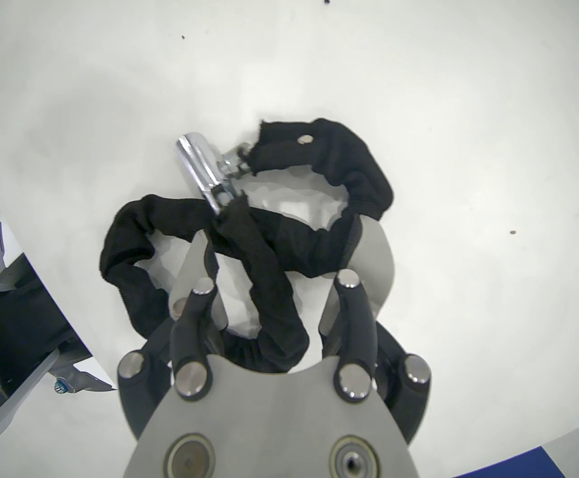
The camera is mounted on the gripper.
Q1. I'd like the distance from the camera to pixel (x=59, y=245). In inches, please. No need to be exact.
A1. Approximately 6 in

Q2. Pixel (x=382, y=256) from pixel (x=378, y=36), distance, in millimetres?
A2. Approximately 120 mm

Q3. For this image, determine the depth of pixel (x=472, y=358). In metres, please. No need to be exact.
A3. Approximately 0.15 m

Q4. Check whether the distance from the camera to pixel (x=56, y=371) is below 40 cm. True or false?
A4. False

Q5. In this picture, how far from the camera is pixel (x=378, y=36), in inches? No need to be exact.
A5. Approximately 4 in

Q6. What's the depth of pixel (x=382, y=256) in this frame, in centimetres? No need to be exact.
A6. Approximately 10 cm

